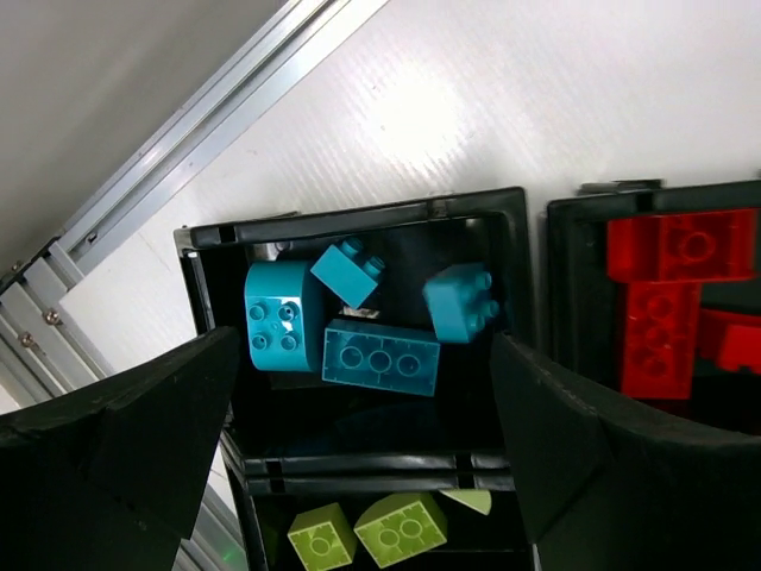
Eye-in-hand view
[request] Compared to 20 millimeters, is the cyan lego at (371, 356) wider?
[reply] yes
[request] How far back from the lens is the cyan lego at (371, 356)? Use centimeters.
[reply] The camera is 25.7 centimeters from the cyan lego at (371, 356).
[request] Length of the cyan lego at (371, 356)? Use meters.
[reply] It's 0.062 meters long.
